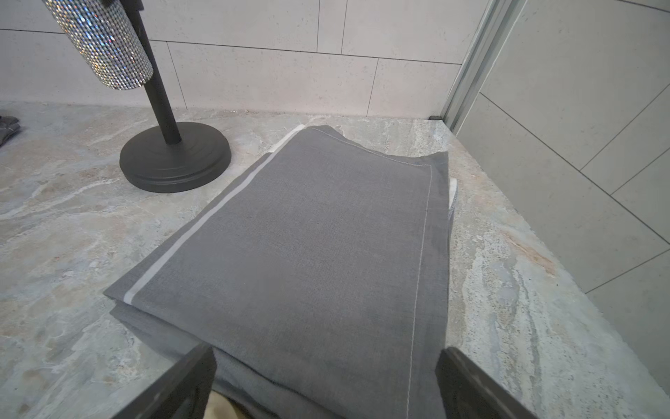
The z-distance from the camera to the spot at pixel <251, 397> is 14.1 centimeters.
The spot at pixel <373, 202> lies at roughly 26.4 centimeters from the camera.
Measured in 3D, the distance from the spot at pixel <259, 106> to the spot at pixel <448, 124> is 34.7 centimeters.
The real-world distance between the spot at pixel <269, 17> and the spot at pixel <373, 202> is approximately 28.9 centimeters.
Of the spot at pixel <269, 17> and the spot at pixel <259, 106>, nearest the camera position is the spot at pixel <269, 17>.
The spot at pixel <448, 124> sits 44.3 centimeters from the camera.
